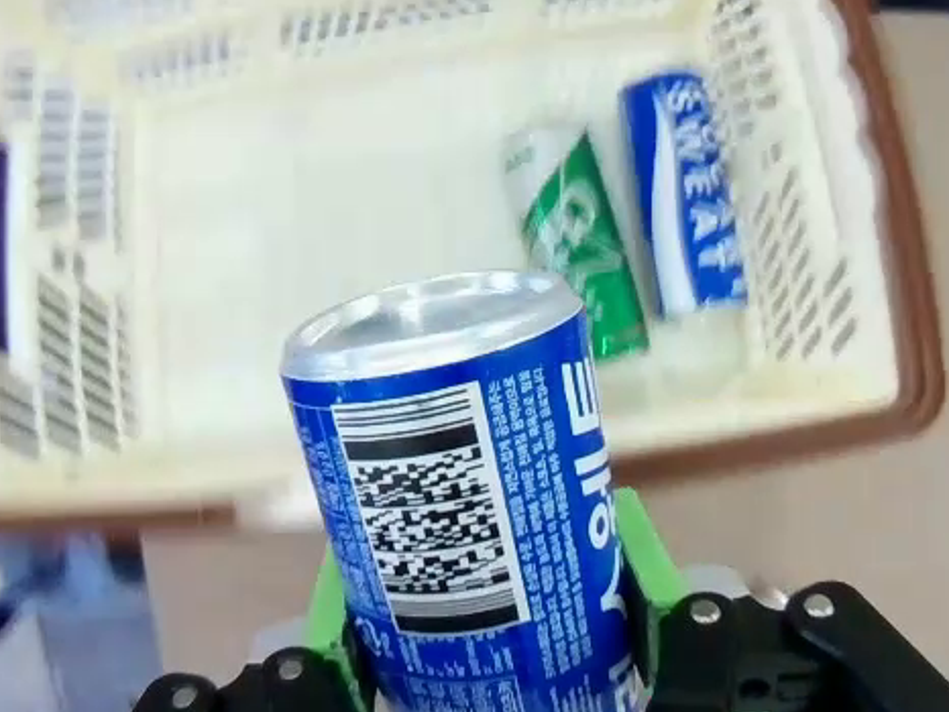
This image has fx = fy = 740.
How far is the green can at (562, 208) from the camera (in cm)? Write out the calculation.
True size: about 13.0 cm
Endpoints: (537, 125), (608, 359)
Size in the image = sqrt((608 - 537)^2 + (359 - 125)^2) = 245 px
Distance = focal length * true size / size in the image = 740 * 13.0 / 245 = 39.3 cm
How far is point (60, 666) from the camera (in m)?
1.271
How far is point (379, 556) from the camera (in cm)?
10.7
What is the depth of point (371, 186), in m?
0.442
